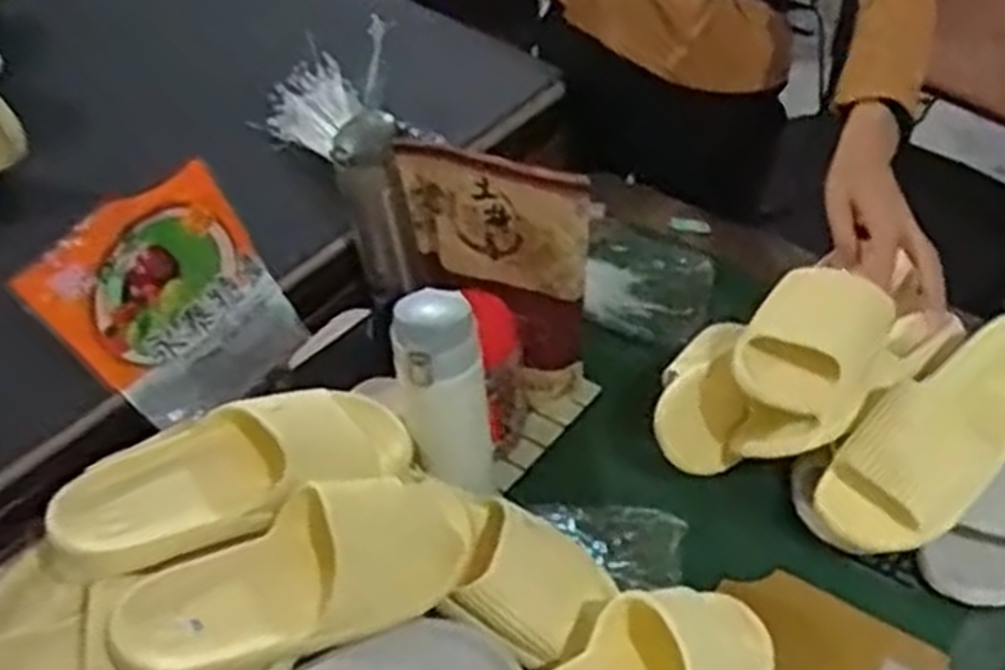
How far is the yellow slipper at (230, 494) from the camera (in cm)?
78.8
